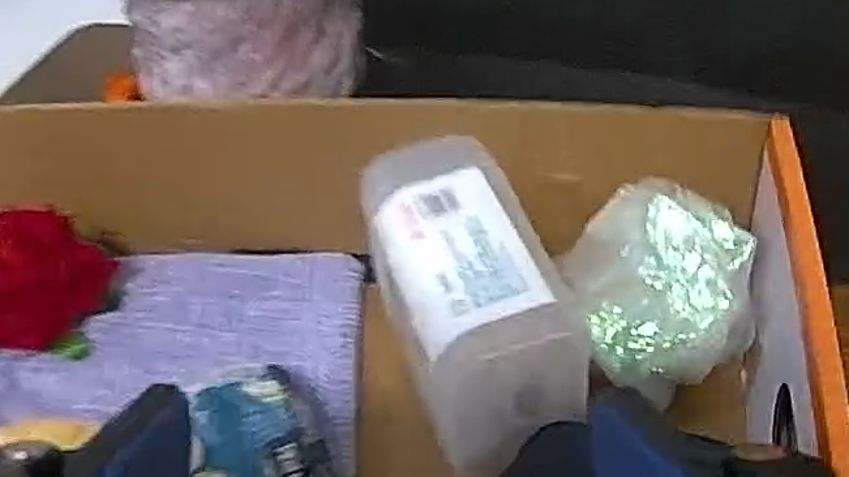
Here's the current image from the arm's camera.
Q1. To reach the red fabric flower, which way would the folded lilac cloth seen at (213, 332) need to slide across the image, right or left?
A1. Left

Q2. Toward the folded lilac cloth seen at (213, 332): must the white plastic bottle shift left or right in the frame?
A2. Left

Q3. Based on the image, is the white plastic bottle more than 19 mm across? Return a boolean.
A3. True

